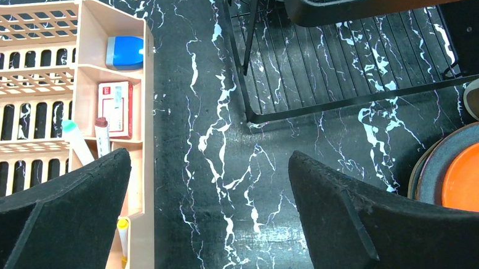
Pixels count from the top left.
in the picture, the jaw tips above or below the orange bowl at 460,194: Above
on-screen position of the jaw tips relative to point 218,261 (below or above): Above
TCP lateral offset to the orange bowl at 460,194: Right by 28.9 cm
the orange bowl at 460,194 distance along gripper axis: 5.0 cm
